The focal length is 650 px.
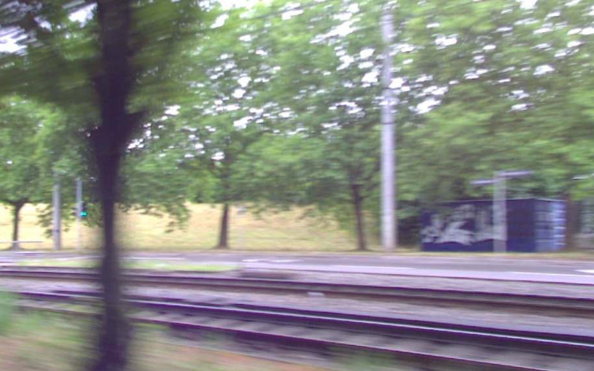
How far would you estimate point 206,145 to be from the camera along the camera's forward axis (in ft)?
134

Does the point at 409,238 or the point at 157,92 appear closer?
the point at 157,92

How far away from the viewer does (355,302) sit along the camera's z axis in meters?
12.3

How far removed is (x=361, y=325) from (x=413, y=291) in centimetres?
534

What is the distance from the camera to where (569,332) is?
8279 millimetres

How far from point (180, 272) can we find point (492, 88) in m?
13.9

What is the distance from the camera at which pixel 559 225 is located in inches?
1334

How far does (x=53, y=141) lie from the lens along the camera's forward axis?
37.0 metres

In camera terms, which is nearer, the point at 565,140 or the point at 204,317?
the point at 204,317

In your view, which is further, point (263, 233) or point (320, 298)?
point (263, 233)

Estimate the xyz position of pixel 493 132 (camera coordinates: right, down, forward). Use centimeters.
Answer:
(742, -194, 2583)

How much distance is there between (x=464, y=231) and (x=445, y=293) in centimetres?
2075

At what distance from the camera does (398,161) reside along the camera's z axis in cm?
3135

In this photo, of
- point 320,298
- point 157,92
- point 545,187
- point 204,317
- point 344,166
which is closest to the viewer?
point 157,92

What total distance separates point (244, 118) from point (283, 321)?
25026 millimetres

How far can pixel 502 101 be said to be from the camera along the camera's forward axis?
83.3 feet

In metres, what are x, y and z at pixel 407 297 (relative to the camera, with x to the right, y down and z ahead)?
(2.10, 2.09, 12.65)

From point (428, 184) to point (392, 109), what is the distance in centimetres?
370

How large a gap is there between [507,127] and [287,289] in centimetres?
1462

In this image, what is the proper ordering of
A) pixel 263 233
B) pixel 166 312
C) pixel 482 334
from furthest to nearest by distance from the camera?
pixel 263 233 > pixel 166 312 > pixel 482 334

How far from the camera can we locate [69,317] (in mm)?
10691

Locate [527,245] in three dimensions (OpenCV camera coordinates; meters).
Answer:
(10.78, 2.76, 31.82)

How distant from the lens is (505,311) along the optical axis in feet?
36.9
